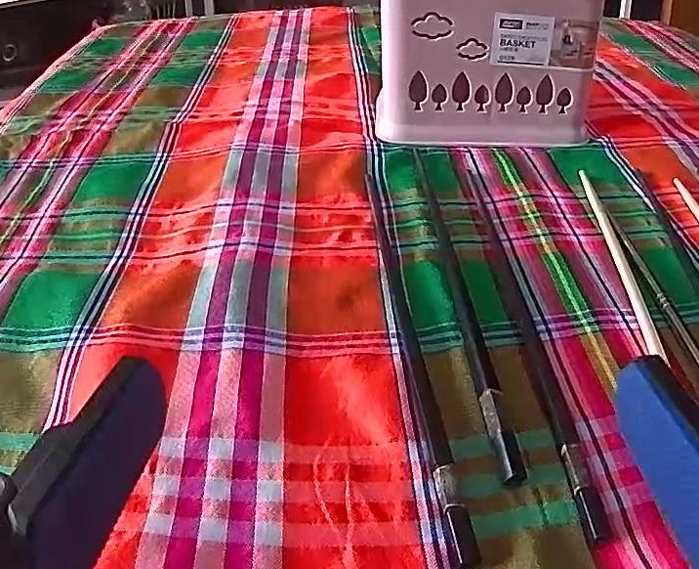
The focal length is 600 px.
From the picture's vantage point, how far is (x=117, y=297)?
10.32 inches

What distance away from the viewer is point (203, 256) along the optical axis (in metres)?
0.286

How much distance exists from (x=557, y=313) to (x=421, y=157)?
15.1 cm

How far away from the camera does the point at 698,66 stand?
52.7cm

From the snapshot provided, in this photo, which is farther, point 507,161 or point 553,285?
point 507,161

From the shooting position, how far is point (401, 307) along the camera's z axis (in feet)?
0.845

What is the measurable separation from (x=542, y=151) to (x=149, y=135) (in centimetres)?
26.4

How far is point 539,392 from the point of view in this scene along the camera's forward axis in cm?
21.7

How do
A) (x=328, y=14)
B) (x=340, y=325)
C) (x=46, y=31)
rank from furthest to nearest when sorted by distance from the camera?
(x=46, y=31) → (x=328, y=14) → (x=340, y=325)

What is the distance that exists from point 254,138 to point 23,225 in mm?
159

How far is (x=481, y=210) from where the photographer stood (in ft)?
1.024

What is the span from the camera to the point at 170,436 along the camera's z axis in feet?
0.662

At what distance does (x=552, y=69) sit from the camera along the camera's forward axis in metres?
0.350

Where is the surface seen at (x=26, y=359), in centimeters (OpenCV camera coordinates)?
(-13.8, 3.6, 23.0)

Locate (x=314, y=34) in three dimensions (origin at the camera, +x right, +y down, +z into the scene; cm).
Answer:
(-3.9, -25.6, 58.3)

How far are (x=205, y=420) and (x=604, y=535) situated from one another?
0.140m

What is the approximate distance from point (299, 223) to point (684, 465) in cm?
24.9

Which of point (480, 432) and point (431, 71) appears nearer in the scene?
point (480, 432)

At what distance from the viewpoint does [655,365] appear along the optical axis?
0.103m

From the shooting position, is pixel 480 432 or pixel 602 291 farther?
pixel 602 291

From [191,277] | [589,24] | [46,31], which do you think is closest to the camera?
[191,277]

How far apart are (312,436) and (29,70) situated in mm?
1494

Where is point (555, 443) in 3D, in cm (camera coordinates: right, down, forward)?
(7.1, 5.8, 19.9)
